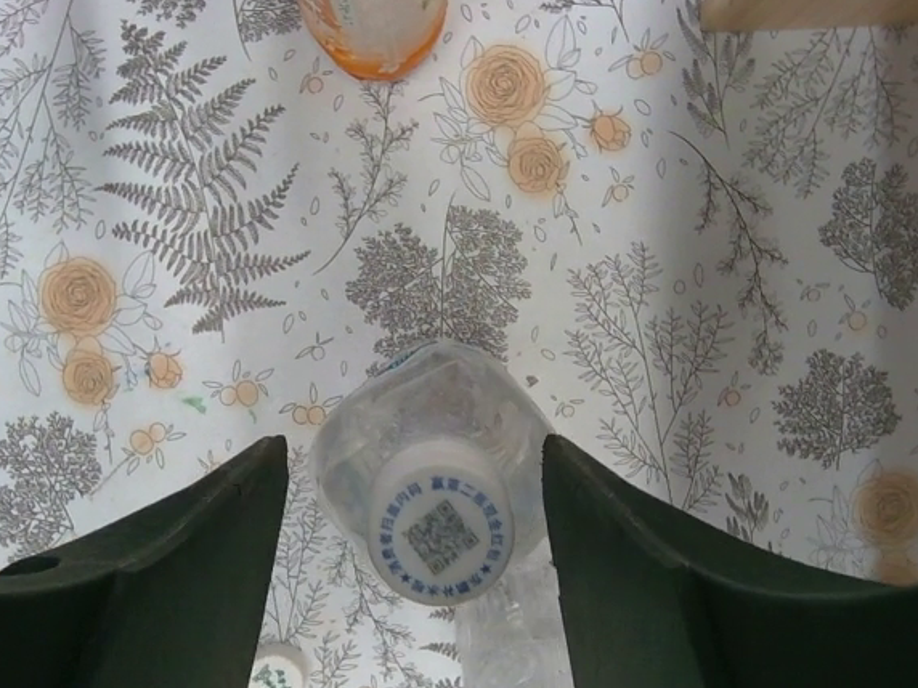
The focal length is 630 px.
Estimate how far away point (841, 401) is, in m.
0.31
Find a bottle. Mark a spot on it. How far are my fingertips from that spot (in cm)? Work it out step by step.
Where the fingertips would meet: pixel (413, 450), depth: about 14.9 cm
Bottle: pixel (377, 26), depth: about 24.7 cm
Forward = object depth - fingertip depth = 24.7 - 14.9 = 9.8 cm
Right of the fingertips: about -1.5 cm
Down from the fingertips: about -15.4 cm
Straight-line distance = sqrt(forward^2 + right^2 + down^2) = sqrt(9.8^2 + (-1.5)^2 + (-15.4)^2) = 18.3 cm
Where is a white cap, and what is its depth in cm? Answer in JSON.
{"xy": [278, 671], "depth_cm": 31.7}
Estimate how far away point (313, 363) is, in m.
0.32
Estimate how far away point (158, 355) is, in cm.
31.9
